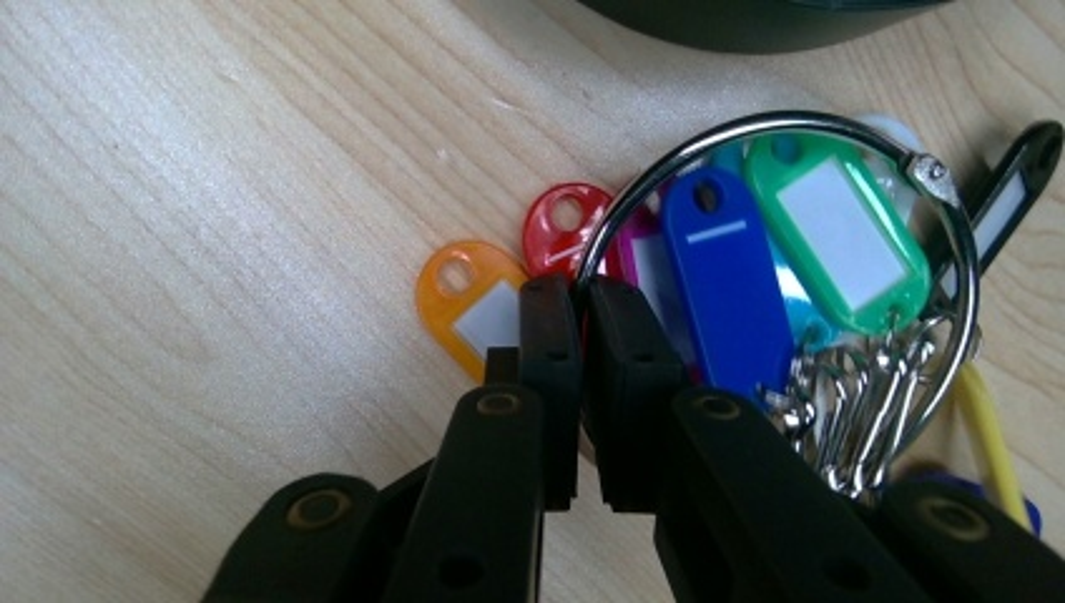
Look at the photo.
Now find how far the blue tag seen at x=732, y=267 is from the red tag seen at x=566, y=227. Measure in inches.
1.3 inches
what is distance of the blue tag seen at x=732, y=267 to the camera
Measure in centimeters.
10.8 centimeters
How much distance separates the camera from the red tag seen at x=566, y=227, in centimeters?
11.1 centimeters
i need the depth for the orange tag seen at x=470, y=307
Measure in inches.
4.4 inches
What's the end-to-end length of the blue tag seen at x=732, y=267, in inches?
1.8 inches
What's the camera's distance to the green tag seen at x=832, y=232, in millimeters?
117 millimeters
